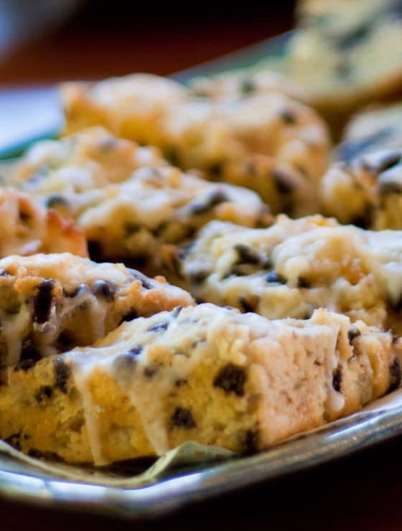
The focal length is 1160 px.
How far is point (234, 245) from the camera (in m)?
0.302
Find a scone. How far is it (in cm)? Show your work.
Position in the image: (214, 132)
Edge pixels: (61, 89), (326, 164)
Span in pixels = sqrt((326 - 61)^2 + (164 - 89)^2) = 275 px
Actual span: about 9.0 cm
Distance from the camera = focal length * actual span / span in pixels = 1160 * 9.0 / 275 = 38.0 cm
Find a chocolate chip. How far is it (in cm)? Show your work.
Position in the image: (43, 301)
Edge pixels: (39, 323), (48, 278)
Span in pixels = sqrt((48 - 39)^2 + (323 - 278)^2) = 46 px
Actual span: about 1.0 cm
Distance from the camera = focal length * actual span / span in pixels = 1160 * 1.0 / 46 = 25.2 cm
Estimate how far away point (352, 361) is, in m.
0.265
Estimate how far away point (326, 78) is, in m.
0.451
